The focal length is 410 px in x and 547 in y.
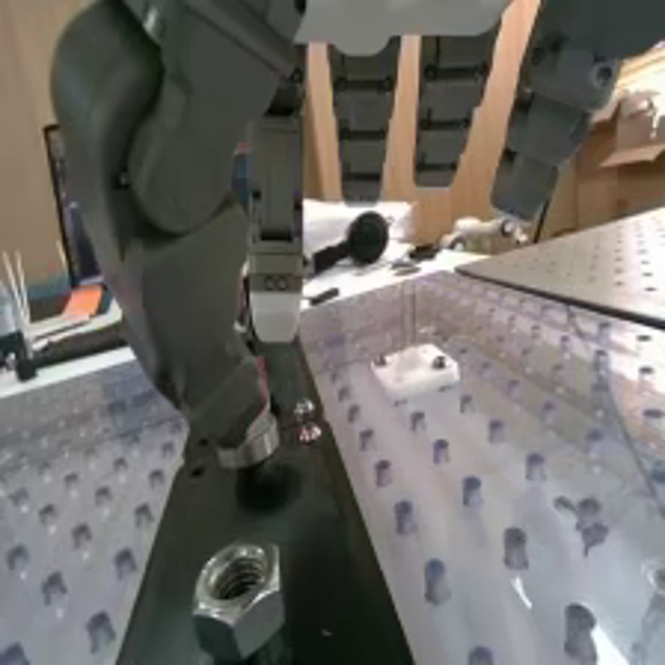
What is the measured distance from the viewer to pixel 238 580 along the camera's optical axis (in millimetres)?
93

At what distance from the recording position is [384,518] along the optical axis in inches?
5.32

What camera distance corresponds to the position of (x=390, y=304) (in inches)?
14.64

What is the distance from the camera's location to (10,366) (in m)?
0.87

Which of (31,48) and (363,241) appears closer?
(363,241)

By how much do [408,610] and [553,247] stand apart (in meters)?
0.42

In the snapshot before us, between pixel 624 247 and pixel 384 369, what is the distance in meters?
0.29

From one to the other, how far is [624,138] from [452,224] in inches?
45.06

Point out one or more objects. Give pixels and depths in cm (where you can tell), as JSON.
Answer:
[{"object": "steel nut", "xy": [238, 586]}, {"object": "bearing", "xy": [253, 446], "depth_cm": 14.5}]

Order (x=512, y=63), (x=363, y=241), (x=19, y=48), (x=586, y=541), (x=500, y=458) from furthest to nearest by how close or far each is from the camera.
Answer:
(x=512, y=63) > (x=19, y=48) > (x=363, y=241) > (x=500, y=458) > (x=586, y=541)

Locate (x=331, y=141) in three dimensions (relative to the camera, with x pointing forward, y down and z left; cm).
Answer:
(239.7, -84.5, 3.5)

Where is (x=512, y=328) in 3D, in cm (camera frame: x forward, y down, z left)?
(25.5, -0.1, -11.0)

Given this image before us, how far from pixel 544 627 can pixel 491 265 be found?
367 mm

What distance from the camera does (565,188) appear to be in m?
2.92

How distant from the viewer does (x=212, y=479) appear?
16.2 cm

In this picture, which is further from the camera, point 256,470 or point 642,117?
point 642,117

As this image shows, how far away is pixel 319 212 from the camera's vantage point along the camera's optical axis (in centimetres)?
109.2

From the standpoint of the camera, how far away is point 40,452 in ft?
0.82
